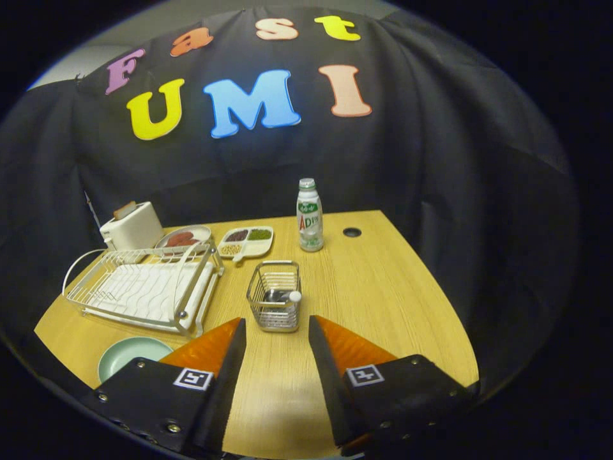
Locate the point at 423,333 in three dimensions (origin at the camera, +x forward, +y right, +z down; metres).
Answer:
(0.264, 0.201, 0.187)

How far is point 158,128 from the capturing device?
0.61 metres

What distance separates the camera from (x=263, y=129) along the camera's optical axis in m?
0.69

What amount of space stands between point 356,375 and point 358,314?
0.30 m

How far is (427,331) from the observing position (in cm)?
26.5

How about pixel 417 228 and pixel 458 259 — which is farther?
pixel 417 228

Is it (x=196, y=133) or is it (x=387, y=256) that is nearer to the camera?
(x=387, y=256)

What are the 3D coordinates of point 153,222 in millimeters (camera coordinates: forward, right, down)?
(599, -537, -37)

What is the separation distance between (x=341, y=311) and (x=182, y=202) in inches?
31.55

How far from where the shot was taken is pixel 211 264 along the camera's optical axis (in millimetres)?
467

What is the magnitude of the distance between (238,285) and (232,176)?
0.53m

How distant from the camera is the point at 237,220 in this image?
85.1 centimetres

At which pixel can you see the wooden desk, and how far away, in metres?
(374, 288), 0.388 metres

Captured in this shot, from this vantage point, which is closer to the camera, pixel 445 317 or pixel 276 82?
pixel 445 317

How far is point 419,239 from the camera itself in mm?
855

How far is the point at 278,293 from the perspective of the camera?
0.36 m

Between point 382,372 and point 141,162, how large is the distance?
3.432 ft

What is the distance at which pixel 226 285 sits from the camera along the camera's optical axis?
0.43 metres
